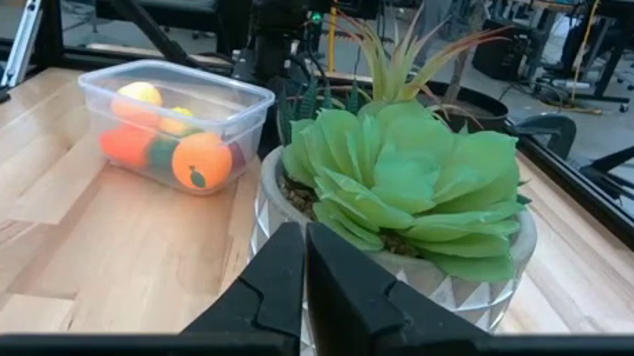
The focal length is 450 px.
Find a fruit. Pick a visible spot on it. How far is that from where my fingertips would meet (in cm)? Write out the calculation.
Where the fingertips would meet: at (311, 239), depth ≈ 10.9 cm
Fruit: at (203, 155), depth ≈ 40.3 cm
Forward = object depth - fingertip depth = 40.3 - 10.9 = 29.4 cm
Right of the fingertips ≈ -6.8 cm
Down from the fingertips ≈ -2.6 cm
Straight-line distance = √(forward² + right² + down²) = √(29.4² + (-6.8)² + (-2.6)²) = 30.3 cm
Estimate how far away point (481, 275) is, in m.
0.163
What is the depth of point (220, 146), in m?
0.406
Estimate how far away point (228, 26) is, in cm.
105.4
